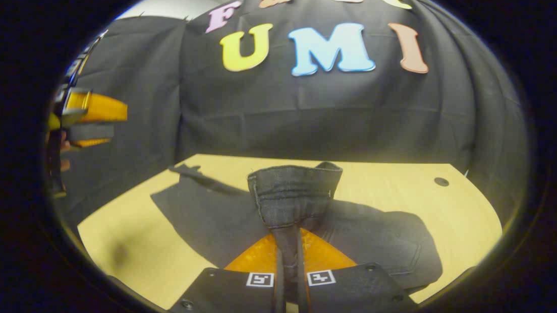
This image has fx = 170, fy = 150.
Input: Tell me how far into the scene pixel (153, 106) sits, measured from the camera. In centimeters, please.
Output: about 89.8 cm
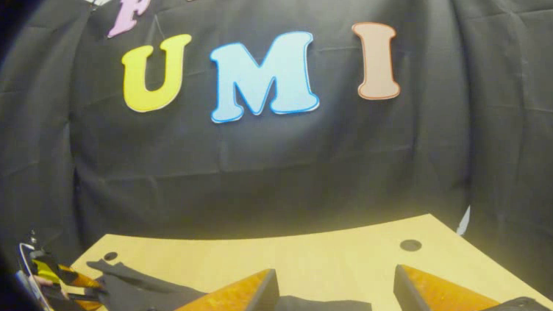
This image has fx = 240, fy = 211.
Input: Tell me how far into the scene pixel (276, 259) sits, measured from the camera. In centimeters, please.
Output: about 57.1 cm
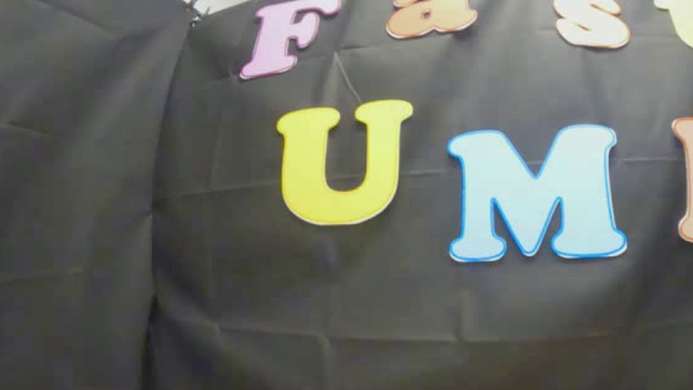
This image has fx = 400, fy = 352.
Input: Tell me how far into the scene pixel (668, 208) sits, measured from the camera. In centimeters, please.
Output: about 63.8 cm
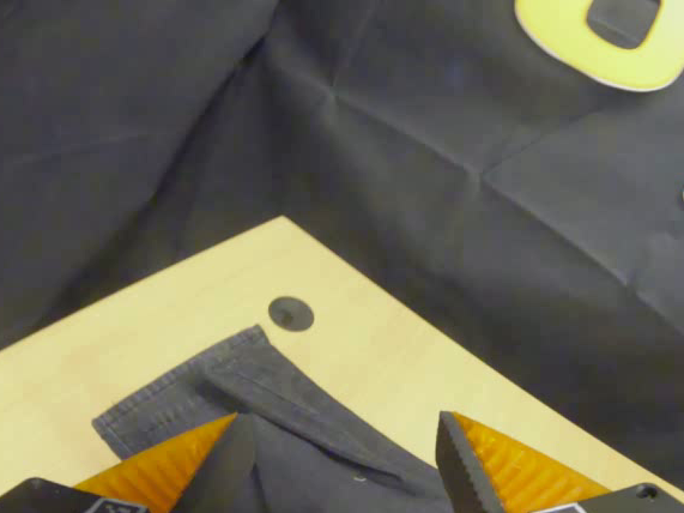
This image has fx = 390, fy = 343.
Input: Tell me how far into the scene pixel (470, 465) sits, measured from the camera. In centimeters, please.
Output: about 9.7 cm
